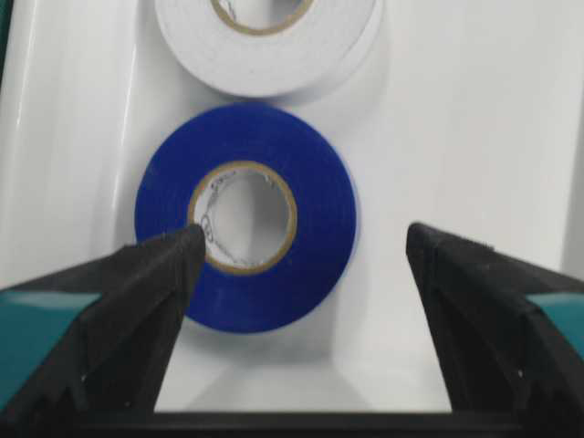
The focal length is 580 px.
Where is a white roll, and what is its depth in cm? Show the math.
Location: (274, 72)
Opposite edges: (170, 49), (369, 49)
Apparent size = 369 - 170 = 199 px
True size: about 6.6 cm
Depth = focal length * true size / apparent size = 580 * 6.6 / 199 = 19.2 cm
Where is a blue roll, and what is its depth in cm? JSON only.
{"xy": [318, 210], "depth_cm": 18.7}
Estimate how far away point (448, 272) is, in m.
0.128
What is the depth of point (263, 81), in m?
0.184
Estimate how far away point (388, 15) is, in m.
0.200
